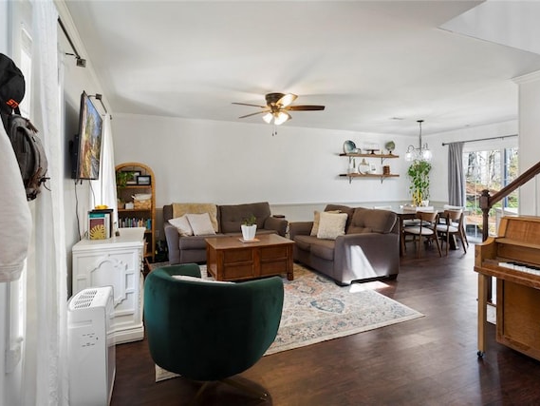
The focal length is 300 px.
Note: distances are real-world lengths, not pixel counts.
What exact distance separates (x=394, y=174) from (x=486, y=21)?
512cm

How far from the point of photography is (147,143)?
5.32m

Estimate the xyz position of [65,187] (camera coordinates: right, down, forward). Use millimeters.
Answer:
(-1533, -113, 2225)

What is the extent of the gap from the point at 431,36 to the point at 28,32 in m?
2.83

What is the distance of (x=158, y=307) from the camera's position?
1.63 m

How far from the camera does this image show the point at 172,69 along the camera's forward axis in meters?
3.19

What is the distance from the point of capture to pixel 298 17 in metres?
2.23

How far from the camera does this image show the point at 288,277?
401cm

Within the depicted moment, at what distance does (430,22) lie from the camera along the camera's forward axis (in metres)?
2.34

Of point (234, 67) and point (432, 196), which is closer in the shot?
point (234, 67)

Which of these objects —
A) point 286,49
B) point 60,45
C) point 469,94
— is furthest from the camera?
point 469,94

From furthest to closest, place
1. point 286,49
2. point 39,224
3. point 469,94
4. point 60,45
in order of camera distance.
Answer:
point 469,94 > point 286,49 > point 60,45 > point 39,224

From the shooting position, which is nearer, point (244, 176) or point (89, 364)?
point (89, 364)

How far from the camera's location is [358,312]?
3054 mm

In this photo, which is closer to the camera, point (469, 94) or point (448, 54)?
point (448, 54)

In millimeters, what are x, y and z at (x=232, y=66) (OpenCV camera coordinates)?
(-390, -1397, 3092)

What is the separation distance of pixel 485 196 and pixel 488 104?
2.90 m

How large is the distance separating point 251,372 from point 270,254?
6.12ft

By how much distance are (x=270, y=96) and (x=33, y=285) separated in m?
3.10

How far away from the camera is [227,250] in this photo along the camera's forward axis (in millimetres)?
3675

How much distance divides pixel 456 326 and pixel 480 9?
8.99ft

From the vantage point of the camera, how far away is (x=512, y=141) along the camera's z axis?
583 cm

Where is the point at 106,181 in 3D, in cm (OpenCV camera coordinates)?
(-199, -26, 363)
